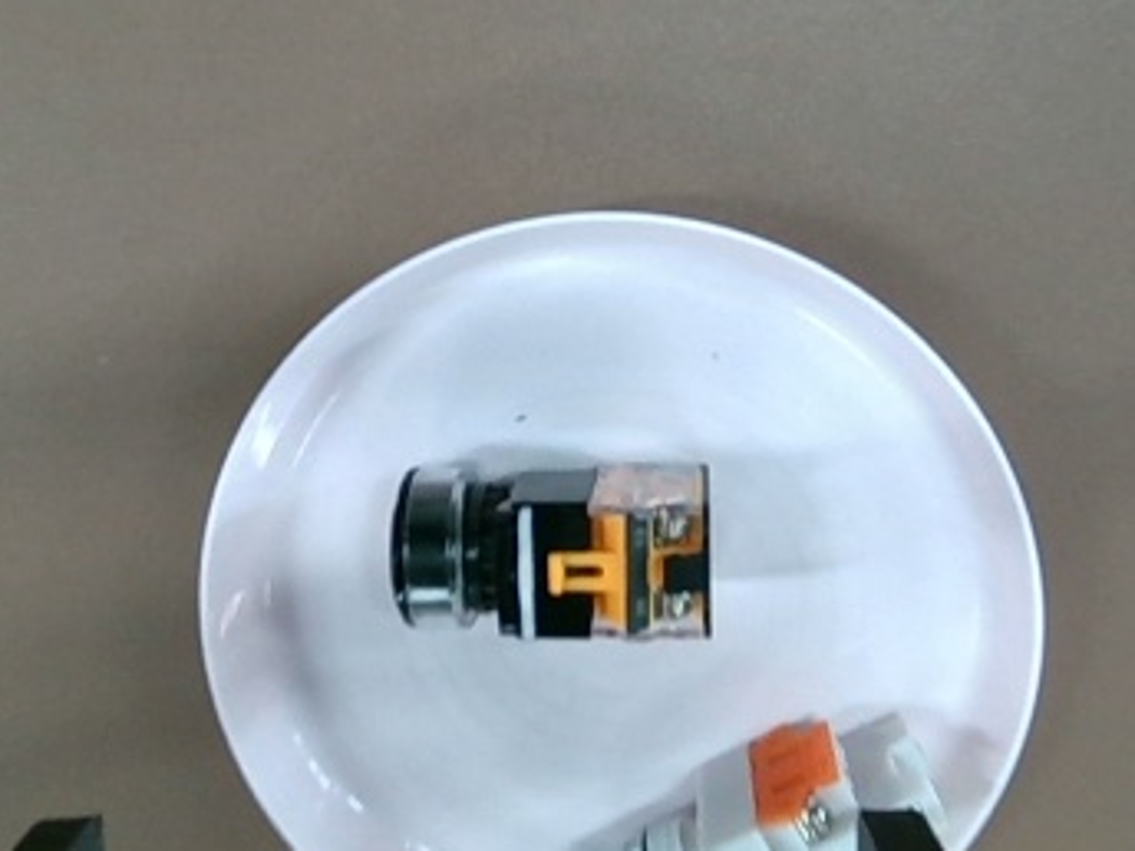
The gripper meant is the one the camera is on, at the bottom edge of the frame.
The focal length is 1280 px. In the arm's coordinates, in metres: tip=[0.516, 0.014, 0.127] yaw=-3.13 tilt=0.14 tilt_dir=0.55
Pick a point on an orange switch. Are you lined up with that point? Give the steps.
Orange switch: pixel (562, 568)
Where the gripper would land: (564, 577)
Error right in the image ≈ 0.000 m
Error up in the image ≈ 0.002 m
Image right, in the arm's axes = (cos(yaw), sin(yaw)) = (cos(-3.13), sin(-3.13)) = (-1.000, -0.012)
Image up, in the arm's axes = (-sin(yaw), cos(yaw)) = (0.012, -1.000)
Move = error right * image right + error up * image up = 0.000 * (-1.000, -0.012) + 0.002 * (0.012, -1.000) = (0.000, -0.002) m
New position = tip + move = (0.516, 0.014) + (0.000, -0.002) = (0.516, 0.012) m
Length of the move = sqrt(0.000^2 + (-0.002)^2) = 0.002 m
Lined up (within 0.02 m)? 0.002 < 0.02, so yes
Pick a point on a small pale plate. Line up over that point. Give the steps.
Small pale plate: pixel (321, 714)
Where the gripper would land: (564, 577)
Error right in the image ≈ -0.062 m
Error up in the image ≈ -0.046 m
Image right, in the arm's axes = (cos(yaw), sin(yaw)) = (cos(-3.13), sin(-3.13)) = (-1.000, -0.012)
Image up, in the arm's axes = (-sin(yaw), cos(yaw)) = (0.012, -1.000)
Move = error right * image right + error up * image up = -0.062 * (-1.000, -0.012) + (-0.046) * (0.012, -1.000) = (0.061, 0.047) m
New position = tip + move = (0.516, 0.014) + (0.061, 0.047) = (0.577, 0.061) m
Length of the move = sqrt(0.061^2 + 0.047^2) = 0.077 m
Lined up already (within 0.02 m)? 0.077 >= 0.02, so no
